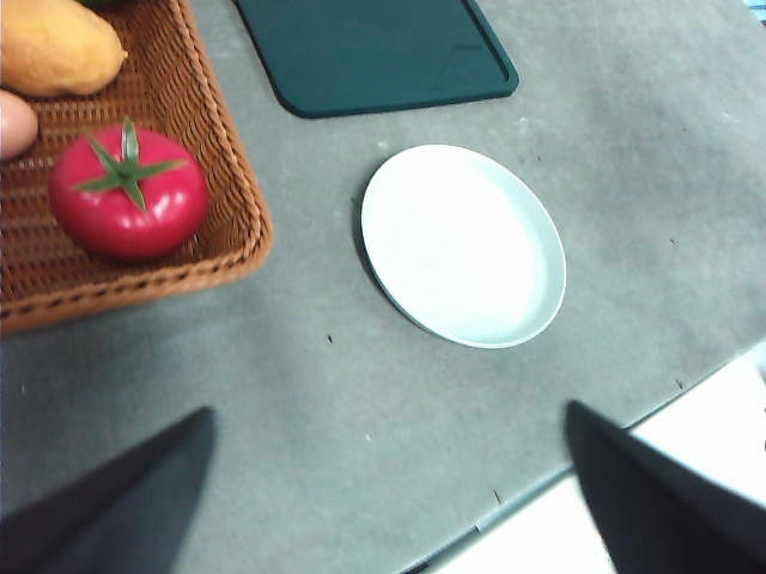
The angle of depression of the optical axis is 57°.
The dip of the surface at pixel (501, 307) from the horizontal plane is 2°.
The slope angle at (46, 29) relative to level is 24°.
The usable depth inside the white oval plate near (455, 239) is 14 mm.
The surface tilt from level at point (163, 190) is 16°.
